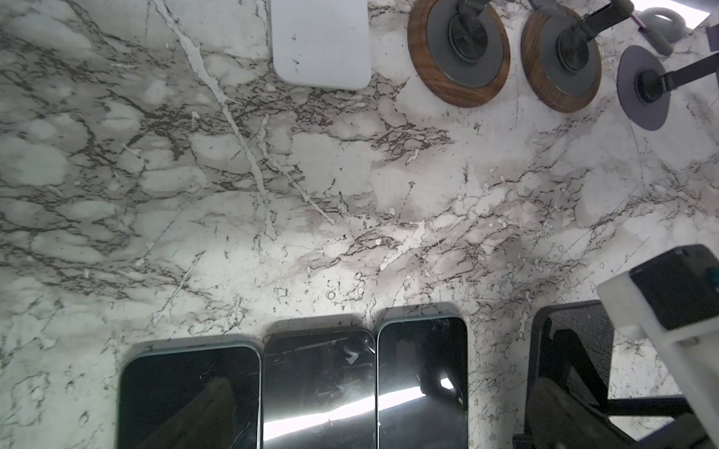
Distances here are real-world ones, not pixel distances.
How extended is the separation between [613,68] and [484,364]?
30.5cm

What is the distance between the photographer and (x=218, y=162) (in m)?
0.197

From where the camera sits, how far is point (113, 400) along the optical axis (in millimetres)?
177

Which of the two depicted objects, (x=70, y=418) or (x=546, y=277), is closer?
(x=70, y=418)

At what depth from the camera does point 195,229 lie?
192 millimetres

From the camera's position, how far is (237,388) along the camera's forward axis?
0.185m

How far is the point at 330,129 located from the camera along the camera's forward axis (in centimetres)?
21.6

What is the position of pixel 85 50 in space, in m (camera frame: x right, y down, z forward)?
(-0.152, -0.091, 0.183)

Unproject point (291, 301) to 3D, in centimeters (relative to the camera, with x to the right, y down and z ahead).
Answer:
(-4.3, 4.8, 20.4)

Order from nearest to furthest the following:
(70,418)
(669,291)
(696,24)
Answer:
1. (669,291)
2. (70,418)
3. (696,24)

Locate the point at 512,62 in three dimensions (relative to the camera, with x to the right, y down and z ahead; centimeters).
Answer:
(13.6, -13.4, 26.1)

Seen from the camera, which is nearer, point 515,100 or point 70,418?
point 70,418

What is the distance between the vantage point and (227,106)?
0.200 metres

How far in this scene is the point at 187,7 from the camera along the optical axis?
19.7 centimetres

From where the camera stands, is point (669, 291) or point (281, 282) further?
point (281, 282)

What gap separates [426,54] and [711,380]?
0.237 metres

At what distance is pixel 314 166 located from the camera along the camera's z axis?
21.2cm

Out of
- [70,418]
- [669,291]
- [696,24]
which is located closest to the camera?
[669,291]

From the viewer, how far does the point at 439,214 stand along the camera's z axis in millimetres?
235

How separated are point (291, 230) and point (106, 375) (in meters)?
0.122

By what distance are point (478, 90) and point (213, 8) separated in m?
0.195

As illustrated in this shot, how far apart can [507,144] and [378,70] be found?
0.406 feet

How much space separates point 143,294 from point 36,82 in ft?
0.392
